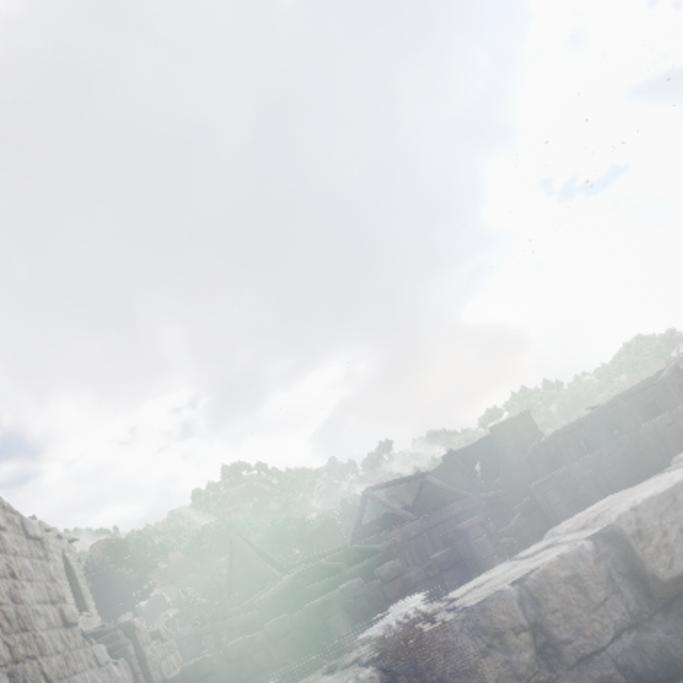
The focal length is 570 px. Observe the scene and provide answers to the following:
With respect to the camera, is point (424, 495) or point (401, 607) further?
point (424, 495)

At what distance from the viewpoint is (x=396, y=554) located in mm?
30331

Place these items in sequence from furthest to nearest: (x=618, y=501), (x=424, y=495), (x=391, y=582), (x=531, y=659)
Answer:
(x=424, y=495) → (x=391, y=582) → (x=618, y=501) → (x=531, y=659)

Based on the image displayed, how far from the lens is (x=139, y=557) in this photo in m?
69.0

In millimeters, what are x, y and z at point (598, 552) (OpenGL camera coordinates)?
(1181, -974, -2396)

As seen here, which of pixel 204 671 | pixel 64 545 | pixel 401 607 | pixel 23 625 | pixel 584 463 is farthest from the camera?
pixel 64 545

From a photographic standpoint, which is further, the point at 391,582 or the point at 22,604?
the point at 391,582

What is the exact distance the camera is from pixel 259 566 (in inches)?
1137

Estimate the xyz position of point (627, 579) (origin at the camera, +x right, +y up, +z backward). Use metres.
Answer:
(1.30, -1.09, -2.35)

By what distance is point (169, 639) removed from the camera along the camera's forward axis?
734 inches

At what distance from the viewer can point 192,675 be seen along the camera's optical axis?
46.1 feet

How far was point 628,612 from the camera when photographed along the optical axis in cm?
229

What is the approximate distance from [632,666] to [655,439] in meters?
22.2

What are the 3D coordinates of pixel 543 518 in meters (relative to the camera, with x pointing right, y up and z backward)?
(8.21, -7.26, -21.53)

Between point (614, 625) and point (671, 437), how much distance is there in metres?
21.6

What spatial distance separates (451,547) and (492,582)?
48.0 ft

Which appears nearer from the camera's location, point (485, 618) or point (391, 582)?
point (485, 618)

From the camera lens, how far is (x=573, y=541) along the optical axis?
8.15ft

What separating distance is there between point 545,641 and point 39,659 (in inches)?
406

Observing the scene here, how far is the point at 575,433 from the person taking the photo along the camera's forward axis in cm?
3002

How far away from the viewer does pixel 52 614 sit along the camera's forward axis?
10.9 m

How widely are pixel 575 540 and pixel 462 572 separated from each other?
48.0 ft

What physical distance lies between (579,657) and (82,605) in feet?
101
